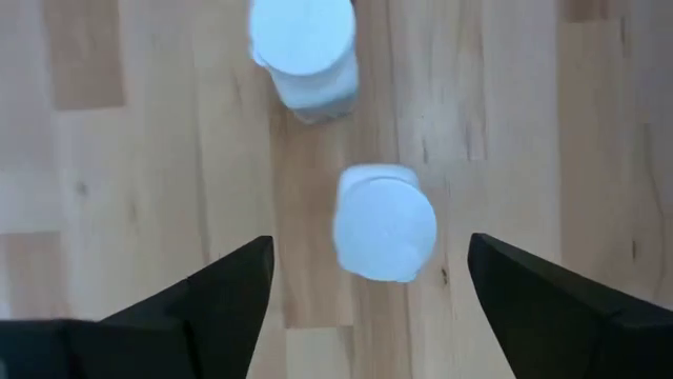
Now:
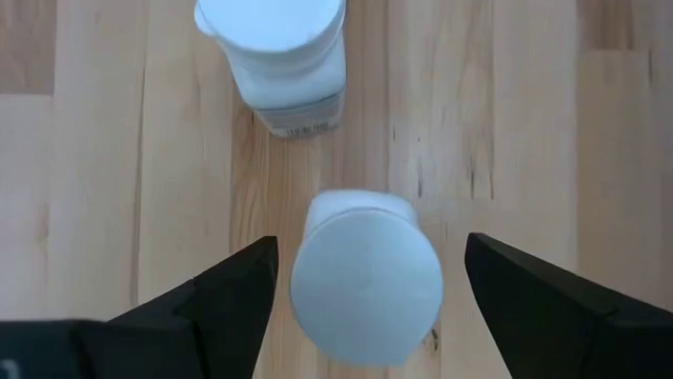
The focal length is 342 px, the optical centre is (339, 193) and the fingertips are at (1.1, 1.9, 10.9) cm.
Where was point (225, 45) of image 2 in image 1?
[272, 71]
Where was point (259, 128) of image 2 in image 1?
[289, 117]
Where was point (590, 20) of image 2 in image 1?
out of view
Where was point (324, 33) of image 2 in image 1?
[341, 57]
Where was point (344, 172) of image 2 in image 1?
[362, 147]
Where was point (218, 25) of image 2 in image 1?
[267, 58]
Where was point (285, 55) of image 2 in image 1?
[315, 75]
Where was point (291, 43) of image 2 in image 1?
[319, 68]
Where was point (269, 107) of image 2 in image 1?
[302, 107]
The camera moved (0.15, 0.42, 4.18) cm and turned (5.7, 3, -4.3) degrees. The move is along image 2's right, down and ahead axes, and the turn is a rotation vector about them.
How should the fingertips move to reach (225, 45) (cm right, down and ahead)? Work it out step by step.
Same point in image 1: (272, 71)
Lens distortion: small
Corrected for the turn = (272, 71) rotated by (-5.7, -3, 4.3) degrees = (263, 102)
Disparity in y = 102 - 45 = 57 px
Pixels from centre = 102 - 193 = -91 px
Depth = (focal length * move down - pixels from centre * move ahead) / disparity = (342 * 0.42 - (-91) * 4.18) / 57 = (143.64 - (-380.38)) / 57 = 524.02 / 57 = 9.2 cm
Right of the camera = (x - centre x) * depth / focal length = (225 - 339) * 9.2 / 342 = -3.1 cm
Down from the camera = (y - centre y) * depth / focal length = (45 - 193) * 9.2 / 342 = -4.0 cm
From the fingertips = (right, down, depth) - fingertips = (-3.1, -4.0, 9.2) - (1.1, 1.9, 10.9) = (-4.2, -5.9, -1.7) cm
Between the fingers? no
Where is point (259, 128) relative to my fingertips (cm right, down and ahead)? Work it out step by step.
Same point in image 1: (289, 117)
Lens distortion: small
Corrected for the turn = (289, 117) rotated by (-5.7, -3, 4.3) degrees = (276, 147)
Disparity in y = 147 - 128 = 19 px
Pixels from centre = 147 - 193 = -46 px
Depth = (focal length * move down - pixels from centre * move ahead) / disparity = (342 * 0.42 - (-46) * 4.18) / 19 = (143.64 - (-192.28)) / 19 = 335.92 / 19 = 17.7 cm
Right of the camera = (x - centre x) * depth / focal length = (259 - 339) * 17.7 / 342 = -4.1 cm
Down from the camera = (y - centre y) * depth / focal length = (128 - 193) * 17.7 / 342 = -3.4 cm
From the fingertips = (right, down, depth) - fingertips = (-4.1, -3.4, 17.7) - (1.1, 1.9, 10.9) = (-5.2, -5.3, 6.8) cm
Between the fingers? no
